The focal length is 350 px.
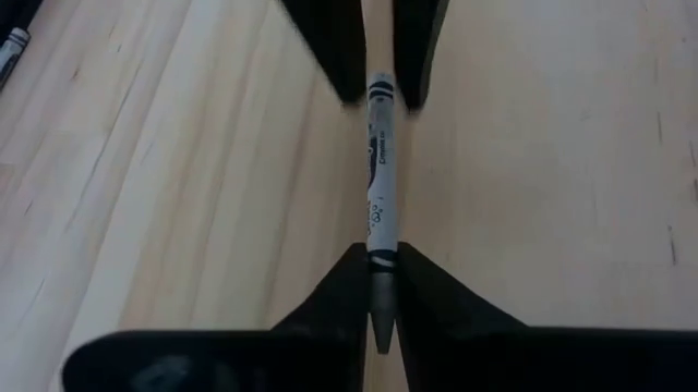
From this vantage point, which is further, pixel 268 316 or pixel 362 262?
pixel 268 316

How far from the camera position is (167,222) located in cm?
16.3

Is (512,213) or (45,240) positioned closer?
(512,213)

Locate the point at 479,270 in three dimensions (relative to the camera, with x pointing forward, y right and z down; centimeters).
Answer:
(12.8, 4.6, 2.6)

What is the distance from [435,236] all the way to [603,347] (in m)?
0.10

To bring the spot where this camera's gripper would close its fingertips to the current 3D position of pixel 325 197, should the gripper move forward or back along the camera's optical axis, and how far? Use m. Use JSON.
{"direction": "forward", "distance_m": 0.042}

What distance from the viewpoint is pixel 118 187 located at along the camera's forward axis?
17.7cm

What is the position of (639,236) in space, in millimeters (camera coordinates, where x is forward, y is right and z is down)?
(121, 100, 13)

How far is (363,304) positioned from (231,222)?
0.343 feet

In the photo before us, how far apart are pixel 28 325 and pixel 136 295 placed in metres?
0.06

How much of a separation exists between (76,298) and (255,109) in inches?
4.72

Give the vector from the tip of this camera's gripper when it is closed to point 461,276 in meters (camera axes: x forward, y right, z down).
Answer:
(0.019, 0.030, 0.009)

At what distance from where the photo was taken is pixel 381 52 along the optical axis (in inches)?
6.81

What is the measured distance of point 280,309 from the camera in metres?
0.14

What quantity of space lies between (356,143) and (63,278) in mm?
151

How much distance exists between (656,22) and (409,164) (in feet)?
0.40

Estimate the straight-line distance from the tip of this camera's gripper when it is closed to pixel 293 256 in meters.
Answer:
0.05

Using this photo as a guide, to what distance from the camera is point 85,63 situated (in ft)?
0.72

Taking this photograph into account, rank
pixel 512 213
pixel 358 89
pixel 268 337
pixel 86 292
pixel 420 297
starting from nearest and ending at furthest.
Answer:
pixel 268 337 → pixel 420 297 → pixel 358 89 → pixel 512 213 → pixel 86 292

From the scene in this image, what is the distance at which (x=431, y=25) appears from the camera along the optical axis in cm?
8.4

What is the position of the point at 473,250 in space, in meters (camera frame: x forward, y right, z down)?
(0.131, 0.045, 0.019)

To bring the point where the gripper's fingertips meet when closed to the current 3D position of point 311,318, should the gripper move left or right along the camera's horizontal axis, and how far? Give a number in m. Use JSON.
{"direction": "left", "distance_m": 0.017}

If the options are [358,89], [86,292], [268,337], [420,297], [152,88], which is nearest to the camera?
[268,337]

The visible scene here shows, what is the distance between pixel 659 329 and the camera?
11.0 centimetres

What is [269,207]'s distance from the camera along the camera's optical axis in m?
0.15

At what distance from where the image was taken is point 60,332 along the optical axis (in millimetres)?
154

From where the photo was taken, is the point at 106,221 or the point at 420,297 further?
the point at 106,221
